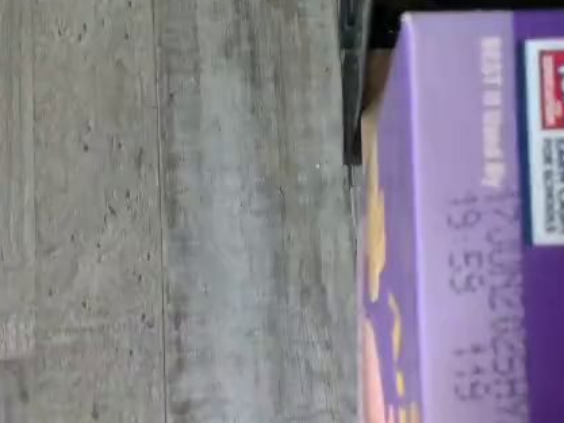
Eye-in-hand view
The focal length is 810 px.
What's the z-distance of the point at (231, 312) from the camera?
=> ~36.9 cm
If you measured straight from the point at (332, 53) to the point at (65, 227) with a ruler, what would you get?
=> ~14.6 cm
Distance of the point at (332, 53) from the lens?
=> ~38.1 cm
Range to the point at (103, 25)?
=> ~38.6 cm
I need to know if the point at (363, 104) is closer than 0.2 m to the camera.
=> no
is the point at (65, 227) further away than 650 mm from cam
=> no
